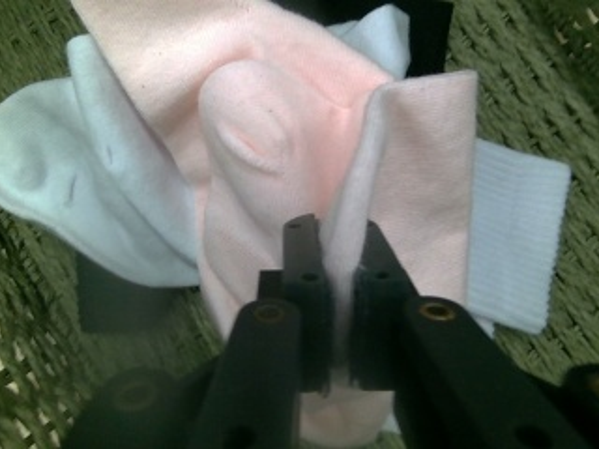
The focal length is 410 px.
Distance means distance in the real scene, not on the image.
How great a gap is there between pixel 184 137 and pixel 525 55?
0.150 m

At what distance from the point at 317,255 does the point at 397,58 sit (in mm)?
89

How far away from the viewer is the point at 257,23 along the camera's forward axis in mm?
106

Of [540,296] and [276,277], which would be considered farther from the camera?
[540,296]

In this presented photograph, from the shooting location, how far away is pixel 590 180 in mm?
172

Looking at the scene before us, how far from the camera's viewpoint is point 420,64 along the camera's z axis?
6.68 inches

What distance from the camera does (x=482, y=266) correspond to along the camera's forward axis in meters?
0.156

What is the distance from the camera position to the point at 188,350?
16.8 centimetres

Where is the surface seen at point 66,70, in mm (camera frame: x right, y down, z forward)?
(-104, -69, 178)

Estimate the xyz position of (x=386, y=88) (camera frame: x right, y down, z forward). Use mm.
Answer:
(20, -32, 96)

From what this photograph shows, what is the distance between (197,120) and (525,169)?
0.128 m

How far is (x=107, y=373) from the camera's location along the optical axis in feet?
0.549

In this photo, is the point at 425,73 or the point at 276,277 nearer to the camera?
the point at 276,277

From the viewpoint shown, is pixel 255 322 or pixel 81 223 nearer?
pixel 255 322

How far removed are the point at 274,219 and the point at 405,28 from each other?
3.54 inches

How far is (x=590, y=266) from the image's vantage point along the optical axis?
0.170 metres

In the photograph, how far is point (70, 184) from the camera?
15.8 centimetres

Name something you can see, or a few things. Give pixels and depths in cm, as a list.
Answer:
- pink sock [268, 141]: 10.2 cm
